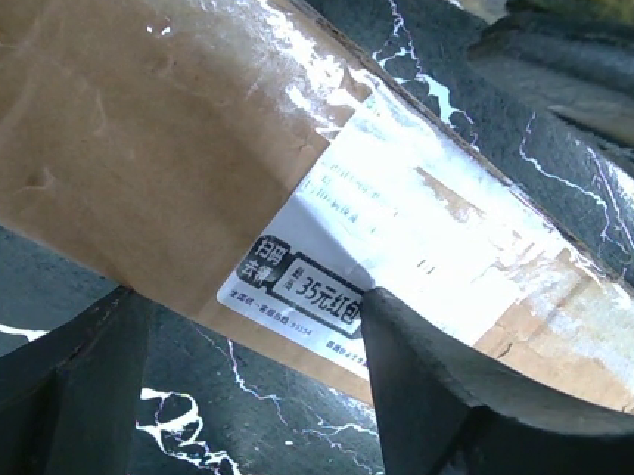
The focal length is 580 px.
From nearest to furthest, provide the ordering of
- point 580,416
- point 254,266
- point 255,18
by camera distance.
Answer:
1. point 580,416
2. point 255,18
3. point 254,266

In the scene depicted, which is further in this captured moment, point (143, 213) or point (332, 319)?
point (332, 319)

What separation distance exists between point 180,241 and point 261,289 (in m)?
0.02

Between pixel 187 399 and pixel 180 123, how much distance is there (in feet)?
0.51

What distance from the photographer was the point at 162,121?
0.370ft

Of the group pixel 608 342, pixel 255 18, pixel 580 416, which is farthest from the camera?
pixel 608 342

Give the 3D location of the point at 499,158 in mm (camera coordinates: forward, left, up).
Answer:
(233, -71, 31)

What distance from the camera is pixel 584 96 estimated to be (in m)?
0.07

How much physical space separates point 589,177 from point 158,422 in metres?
0.21

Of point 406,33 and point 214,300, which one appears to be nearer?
point 214,300

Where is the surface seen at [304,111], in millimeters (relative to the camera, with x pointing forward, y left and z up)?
(119, 3, 26)

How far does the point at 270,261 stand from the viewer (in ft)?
0.44

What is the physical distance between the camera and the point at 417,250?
14.5 cm

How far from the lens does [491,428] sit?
0.230 ft

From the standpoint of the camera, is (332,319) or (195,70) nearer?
(195,70)

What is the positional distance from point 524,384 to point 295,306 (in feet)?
0.21

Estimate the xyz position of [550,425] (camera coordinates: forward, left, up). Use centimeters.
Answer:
(6.5, -2.5, -2.0)

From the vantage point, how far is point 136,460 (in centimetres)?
24.5

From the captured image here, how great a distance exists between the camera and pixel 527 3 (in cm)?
6.7

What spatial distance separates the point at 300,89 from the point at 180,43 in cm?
2.6

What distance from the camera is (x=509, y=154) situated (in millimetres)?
234

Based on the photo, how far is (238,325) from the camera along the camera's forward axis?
14.0 centimetres

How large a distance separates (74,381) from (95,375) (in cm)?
1.1
